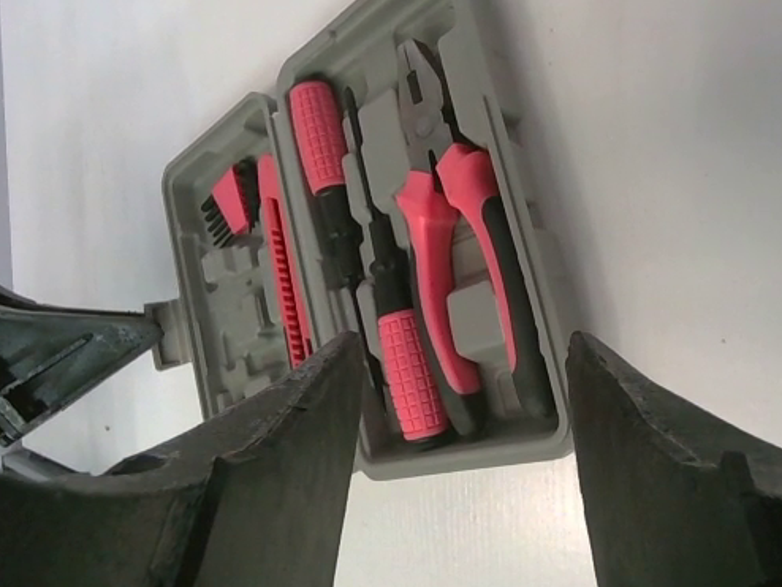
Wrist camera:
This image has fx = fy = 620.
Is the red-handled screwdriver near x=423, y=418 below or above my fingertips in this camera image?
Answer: below
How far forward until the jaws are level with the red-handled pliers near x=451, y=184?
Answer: about 92 mm
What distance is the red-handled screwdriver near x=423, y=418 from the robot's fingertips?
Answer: about 111 mm
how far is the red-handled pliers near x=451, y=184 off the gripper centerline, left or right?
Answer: 5 mm to the left
